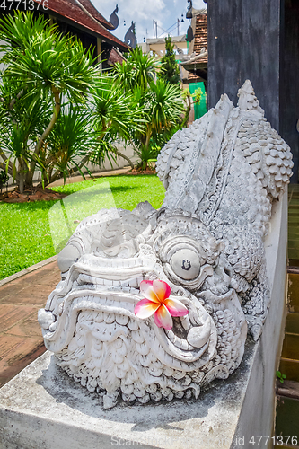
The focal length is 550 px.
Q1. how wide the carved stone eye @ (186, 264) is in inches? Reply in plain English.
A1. Close to 2.0 inches.

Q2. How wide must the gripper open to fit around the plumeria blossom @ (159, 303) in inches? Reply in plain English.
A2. 3.0 inches

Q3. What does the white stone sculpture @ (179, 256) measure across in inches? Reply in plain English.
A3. Around 12.8 inches across.

